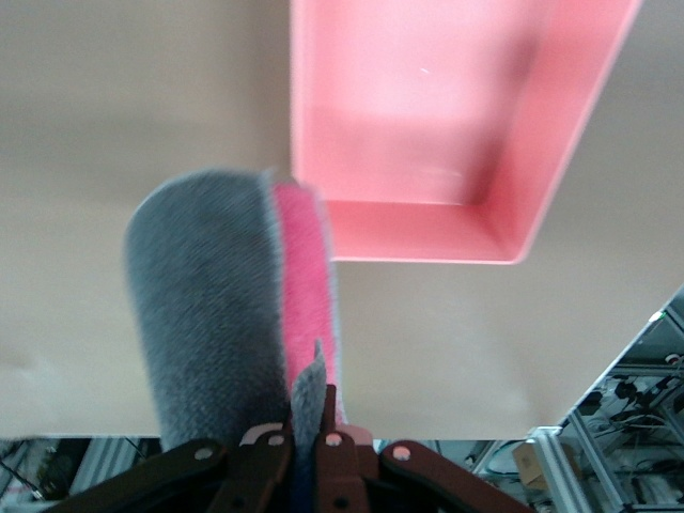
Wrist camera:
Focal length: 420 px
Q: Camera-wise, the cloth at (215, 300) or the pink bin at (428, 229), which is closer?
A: The cloth.
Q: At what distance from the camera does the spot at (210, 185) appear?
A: 16.9 cm.
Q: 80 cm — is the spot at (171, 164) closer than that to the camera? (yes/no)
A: Yes.
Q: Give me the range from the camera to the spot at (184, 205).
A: 16.7 cm.
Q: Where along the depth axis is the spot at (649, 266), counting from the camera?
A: 58.8 cm.
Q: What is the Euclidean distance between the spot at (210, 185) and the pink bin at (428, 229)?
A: 33.1 cm.
